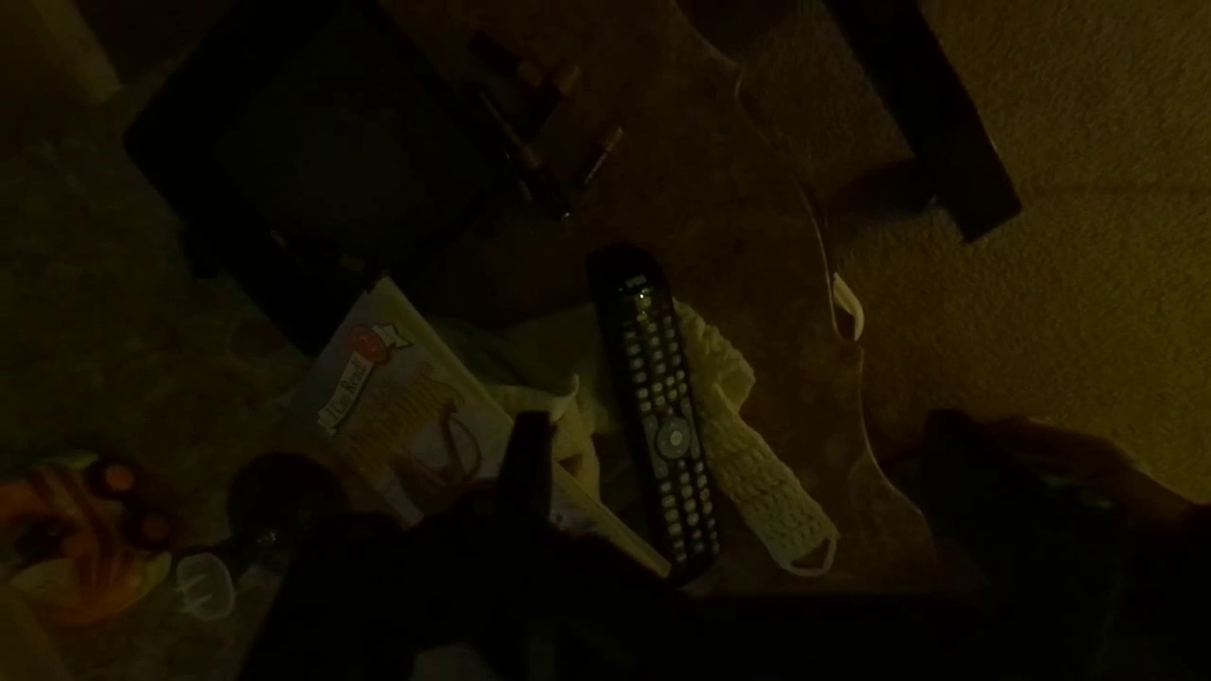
The real-world width of the black remote is close to 1.7 inches.
The longest measurement of the black remote is around 8.2 inches.
The distance of the black remote at (637,315) from the pale rectangular booklet at (410,419) is about 5.8 inches.
